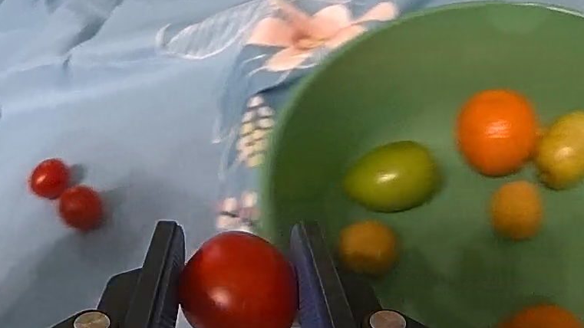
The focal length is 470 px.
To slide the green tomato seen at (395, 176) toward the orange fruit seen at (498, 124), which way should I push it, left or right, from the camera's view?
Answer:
right
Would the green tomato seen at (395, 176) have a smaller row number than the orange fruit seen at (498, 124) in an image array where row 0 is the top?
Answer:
no
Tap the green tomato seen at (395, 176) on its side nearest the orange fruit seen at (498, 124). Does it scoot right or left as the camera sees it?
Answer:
left
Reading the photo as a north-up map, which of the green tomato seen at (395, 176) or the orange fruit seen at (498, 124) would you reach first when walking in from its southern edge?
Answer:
the green tomato
